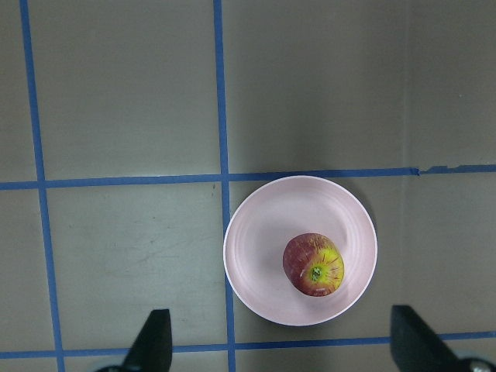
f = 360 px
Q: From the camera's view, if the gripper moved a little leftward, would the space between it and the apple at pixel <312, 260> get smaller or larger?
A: larger
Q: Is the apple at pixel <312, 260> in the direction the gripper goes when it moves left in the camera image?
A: no
